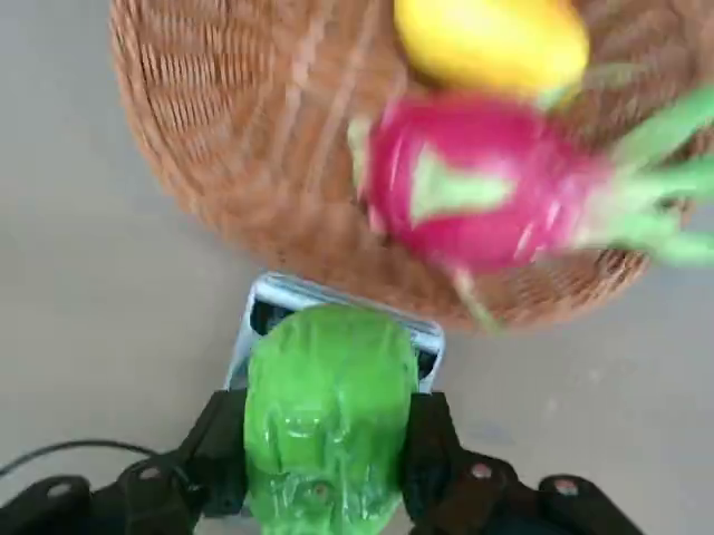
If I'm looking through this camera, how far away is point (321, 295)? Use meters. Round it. 0.31
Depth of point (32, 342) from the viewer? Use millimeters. 337
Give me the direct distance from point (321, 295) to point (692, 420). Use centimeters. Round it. 32
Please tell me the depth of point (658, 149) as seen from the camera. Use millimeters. 226
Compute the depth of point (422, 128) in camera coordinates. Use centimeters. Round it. 21
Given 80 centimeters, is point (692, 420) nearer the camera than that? Yes
